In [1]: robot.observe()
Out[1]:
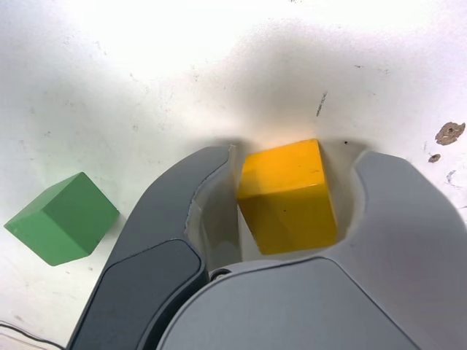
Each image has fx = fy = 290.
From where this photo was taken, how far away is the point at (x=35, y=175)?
roughly 0.201 m
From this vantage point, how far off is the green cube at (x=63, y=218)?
roughly 0.167 m
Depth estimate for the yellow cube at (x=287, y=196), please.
roughly 0.120 m
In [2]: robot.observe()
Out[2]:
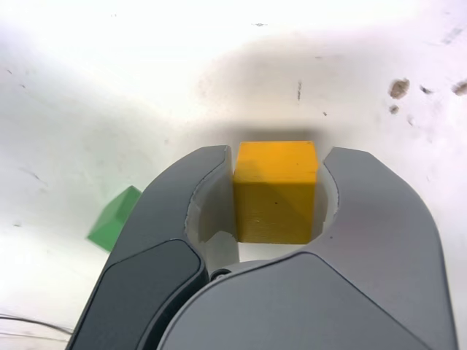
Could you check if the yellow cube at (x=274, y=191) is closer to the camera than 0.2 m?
yes
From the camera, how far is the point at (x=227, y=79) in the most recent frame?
roughly 0.187 m
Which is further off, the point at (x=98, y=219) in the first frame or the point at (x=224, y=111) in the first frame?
the point at (x=98, y=219) in the first frame
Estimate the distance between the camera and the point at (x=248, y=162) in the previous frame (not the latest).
roughly 0.151 m
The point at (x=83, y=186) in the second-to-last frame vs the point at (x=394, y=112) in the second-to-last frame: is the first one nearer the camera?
no
